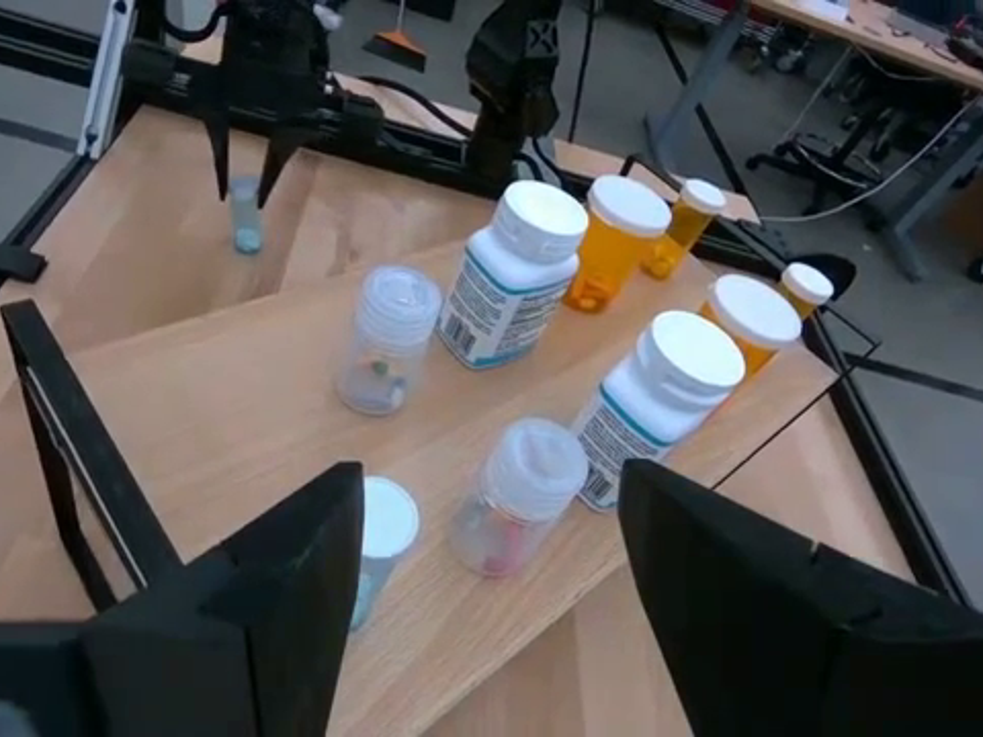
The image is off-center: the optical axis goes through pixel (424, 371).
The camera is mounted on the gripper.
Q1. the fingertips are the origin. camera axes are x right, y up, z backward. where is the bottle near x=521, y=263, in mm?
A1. (30, 65, -174)

